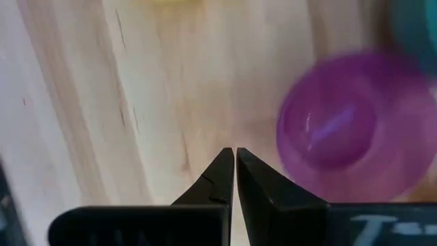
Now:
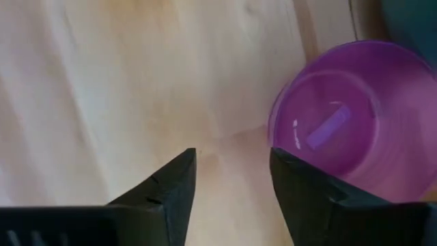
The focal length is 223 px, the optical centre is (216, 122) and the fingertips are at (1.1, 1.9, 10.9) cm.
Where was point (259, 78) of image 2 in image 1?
[273, 74]
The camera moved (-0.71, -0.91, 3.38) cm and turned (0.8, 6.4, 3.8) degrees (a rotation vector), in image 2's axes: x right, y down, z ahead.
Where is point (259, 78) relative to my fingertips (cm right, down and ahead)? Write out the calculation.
Match in image 1: (273, 74)
Lens distortion: small
Without the rotation = (273, 74) rotated by (-0.8, -6.4, -3.8) degrees = (244, 75)
Parallax in x = 244 - 259 = -15 px
Pixels from centre = 244 - 216 = 28 px
Depth = (focal length × move right - pixels from centre × move ahead) / parallax = (223 × (-0.71) - 28 × 3.38) / (-15) = (-158.33 - 94.64) / (-15) = -252.97 / (-15) = 16.9 cm
Right of the camera = (x - centre x) × depth / focal length = (259 - 216) × 16.9 / 223 = 3.3 cm
Down from the camera = (y - centre y) × depth / focal length = (78 - 122) × 16.9 / 223 = -3.3 cm
From the fingertips = (right, down, depth) - fingertips = (3.3, -3.3, 16.9) - (1.1, 1.9, 10.9) = (2.2, -5.2, 6.0) cm
If I closed now, would that point be between the fingertips? no
